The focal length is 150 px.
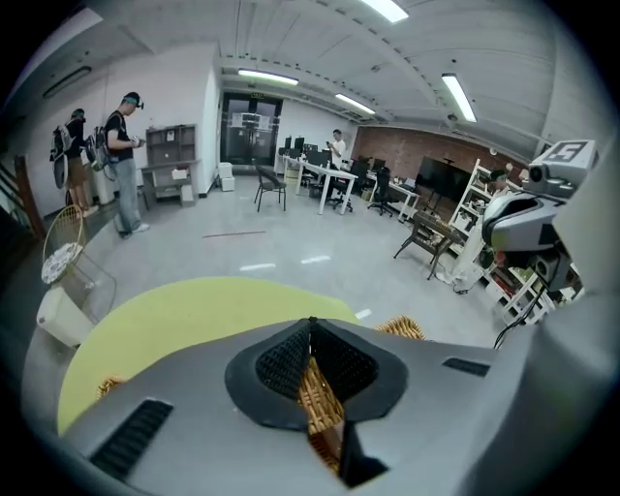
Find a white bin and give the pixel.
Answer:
(59, 315)

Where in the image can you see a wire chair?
[64, 242]

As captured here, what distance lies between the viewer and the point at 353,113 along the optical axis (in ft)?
13.012

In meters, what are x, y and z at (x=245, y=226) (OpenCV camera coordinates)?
(-0.847, -0.278, 1.802)

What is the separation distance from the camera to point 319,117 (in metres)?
3.984

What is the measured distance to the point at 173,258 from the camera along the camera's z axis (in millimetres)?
1115

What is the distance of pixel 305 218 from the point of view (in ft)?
7.606

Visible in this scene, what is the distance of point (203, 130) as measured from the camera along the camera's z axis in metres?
1.732

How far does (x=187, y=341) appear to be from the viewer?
15.9 centimetres

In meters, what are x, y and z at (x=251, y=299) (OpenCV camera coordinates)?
(-0.108, 0.095, 0.248)

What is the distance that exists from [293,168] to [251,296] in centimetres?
438.7

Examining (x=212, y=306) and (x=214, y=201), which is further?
(x=214, y=201)

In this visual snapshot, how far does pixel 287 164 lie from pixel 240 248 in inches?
130.29

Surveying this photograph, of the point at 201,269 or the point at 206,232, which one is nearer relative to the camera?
the point at 201,269

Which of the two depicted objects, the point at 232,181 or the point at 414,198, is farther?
the point at 414,198

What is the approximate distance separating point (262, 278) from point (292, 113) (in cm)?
514.7

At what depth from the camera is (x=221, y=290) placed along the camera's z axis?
24.8 centimetres

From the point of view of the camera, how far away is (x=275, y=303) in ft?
0.828

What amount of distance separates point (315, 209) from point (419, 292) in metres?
2.128
